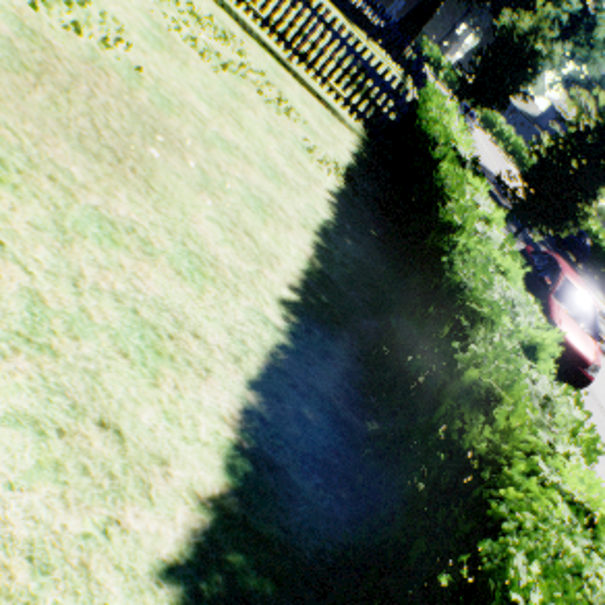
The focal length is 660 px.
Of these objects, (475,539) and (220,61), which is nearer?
(475,539)

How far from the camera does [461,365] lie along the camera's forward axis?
16.9 ft

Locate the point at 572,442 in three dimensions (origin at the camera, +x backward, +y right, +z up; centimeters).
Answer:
(-451, 199, -103)

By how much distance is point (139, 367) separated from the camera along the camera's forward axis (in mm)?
4993

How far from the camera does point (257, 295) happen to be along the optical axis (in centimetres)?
705

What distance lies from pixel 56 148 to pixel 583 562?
5603mm

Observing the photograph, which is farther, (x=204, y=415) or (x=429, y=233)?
(x=429, y=233)

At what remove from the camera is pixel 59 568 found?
136 inches

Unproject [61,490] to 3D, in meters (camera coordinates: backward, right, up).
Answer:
(-3.81, -1.25, -1.03)

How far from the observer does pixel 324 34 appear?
17.3 metres

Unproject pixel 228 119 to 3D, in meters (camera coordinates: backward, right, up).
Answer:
(-10.72, -0.98, 2.72)

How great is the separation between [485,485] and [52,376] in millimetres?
2744

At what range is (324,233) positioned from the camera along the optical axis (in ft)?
32.5

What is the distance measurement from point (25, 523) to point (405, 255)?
6389 mm

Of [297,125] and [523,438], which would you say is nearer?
[523,438]

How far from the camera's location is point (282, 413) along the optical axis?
572cm

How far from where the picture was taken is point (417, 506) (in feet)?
13.8

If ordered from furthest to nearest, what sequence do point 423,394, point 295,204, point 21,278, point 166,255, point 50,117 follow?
point 295,204 → point 50,117 → point 166,255 → point 423,394 → point 21,278

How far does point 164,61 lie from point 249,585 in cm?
849

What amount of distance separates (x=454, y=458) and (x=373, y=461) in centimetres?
87

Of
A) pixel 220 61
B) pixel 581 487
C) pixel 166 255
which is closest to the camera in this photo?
pixel 581 487

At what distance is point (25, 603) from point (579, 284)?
13.6m

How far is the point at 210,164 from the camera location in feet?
28.9
